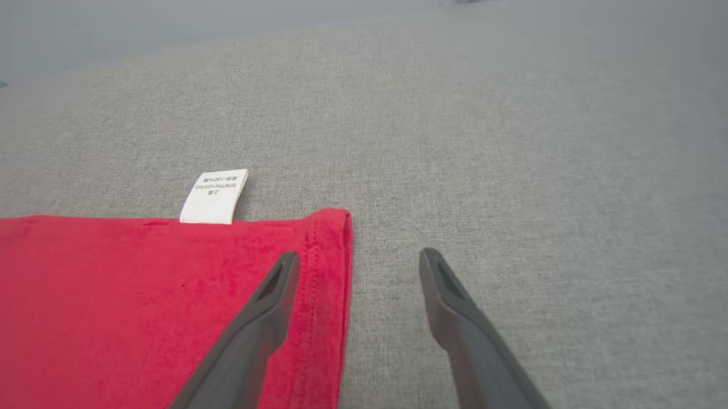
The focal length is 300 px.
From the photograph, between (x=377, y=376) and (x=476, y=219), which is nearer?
(x=377, y=376)

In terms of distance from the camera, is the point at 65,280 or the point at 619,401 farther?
the point at 65,280

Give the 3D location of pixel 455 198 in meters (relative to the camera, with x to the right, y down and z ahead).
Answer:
(0.042, -0.003, 0.142)

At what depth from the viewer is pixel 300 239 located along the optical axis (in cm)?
13.1

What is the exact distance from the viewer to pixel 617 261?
0.12m

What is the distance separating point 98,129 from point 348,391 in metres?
0.24

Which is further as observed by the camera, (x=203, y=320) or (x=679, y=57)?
(x=679, y=57)

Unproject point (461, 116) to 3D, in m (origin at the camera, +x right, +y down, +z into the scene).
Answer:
(0.054, -0.049, 0.173)

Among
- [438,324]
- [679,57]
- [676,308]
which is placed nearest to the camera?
[438,324]

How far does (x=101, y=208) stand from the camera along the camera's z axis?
15.8cm

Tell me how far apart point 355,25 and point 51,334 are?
27.2 centimetres

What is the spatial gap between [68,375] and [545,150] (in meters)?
0.23

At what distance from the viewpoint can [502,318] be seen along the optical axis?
0.11 metres

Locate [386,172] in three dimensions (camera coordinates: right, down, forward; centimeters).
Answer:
(1.1, -1.6, 15.4)

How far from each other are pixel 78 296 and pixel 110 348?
35 mm

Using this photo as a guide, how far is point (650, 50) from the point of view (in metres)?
0.20

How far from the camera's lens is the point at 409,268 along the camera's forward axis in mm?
124

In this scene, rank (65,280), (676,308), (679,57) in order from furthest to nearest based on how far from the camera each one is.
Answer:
(679,57), (65,280), (676,308)

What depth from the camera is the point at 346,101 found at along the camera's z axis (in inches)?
7.48

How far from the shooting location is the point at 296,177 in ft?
0.51

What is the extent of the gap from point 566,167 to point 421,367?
11.7 cm

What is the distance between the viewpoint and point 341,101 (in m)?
0.19

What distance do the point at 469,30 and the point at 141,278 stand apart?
0.26 m
